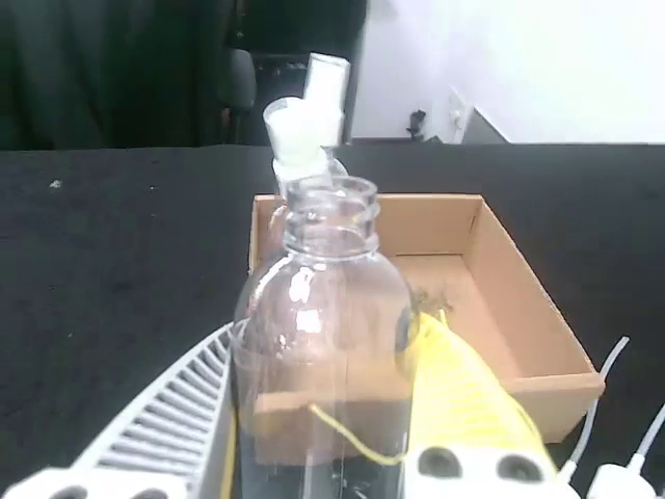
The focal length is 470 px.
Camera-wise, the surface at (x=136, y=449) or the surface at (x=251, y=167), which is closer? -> The surface at (x=136, y=449)
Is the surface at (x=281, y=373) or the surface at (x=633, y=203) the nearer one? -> The surface at (x=281, y=373)
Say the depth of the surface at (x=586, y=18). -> 0.950 meters
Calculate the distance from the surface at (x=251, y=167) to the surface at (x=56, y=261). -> 0.179 meters
